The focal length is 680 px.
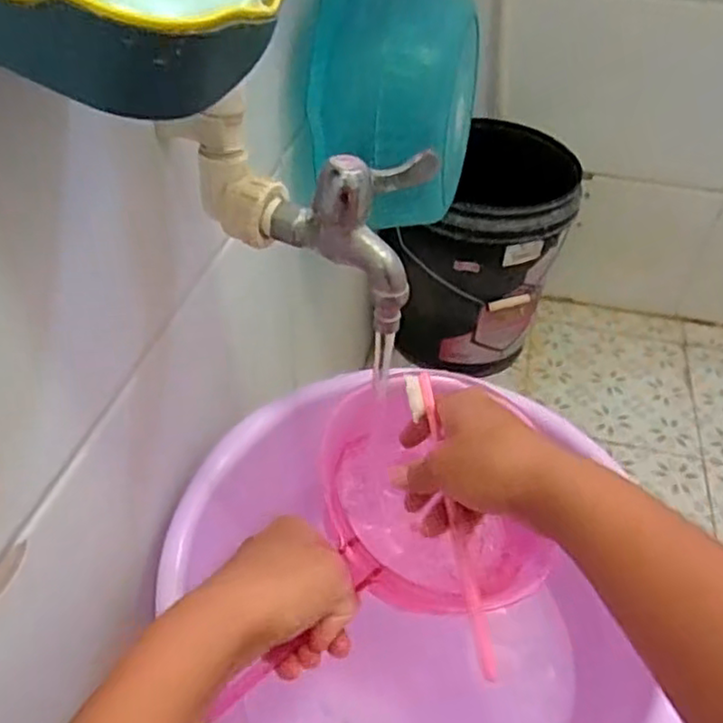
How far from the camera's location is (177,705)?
27.0 cm

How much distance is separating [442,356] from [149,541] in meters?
0.854

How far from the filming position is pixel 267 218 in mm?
388

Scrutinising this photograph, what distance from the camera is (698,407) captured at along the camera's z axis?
1240mm

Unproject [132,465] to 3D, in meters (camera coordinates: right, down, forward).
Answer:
(-0.143, 0.065, 0.422)

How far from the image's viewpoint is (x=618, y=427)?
46.94 inches

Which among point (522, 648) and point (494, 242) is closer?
point (522, 648)

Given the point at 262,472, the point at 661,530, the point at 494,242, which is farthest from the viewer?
the point at 494,242

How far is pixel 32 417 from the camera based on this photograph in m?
0.314

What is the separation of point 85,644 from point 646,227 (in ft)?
4.096

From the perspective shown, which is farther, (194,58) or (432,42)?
(432,42)

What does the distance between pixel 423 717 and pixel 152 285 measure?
0.395 metres

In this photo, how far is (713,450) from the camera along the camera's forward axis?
1146 mm

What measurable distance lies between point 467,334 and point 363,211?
86.2cm

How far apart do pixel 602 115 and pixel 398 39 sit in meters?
0.759

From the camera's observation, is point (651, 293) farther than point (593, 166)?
Yes

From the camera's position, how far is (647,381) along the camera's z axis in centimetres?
128.8

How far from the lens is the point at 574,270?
4.661 feet

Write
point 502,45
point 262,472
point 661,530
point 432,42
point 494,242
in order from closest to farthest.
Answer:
point 661,530, point 262,472, point 432,42, point 494,242, point 502,45

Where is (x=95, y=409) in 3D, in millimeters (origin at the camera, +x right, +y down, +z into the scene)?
(-146, 27, 372)

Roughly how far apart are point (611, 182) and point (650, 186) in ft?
0.231

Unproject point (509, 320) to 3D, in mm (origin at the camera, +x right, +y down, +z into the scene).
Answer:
(257, -72, 1177)

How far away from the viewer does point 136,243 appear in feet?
1.247
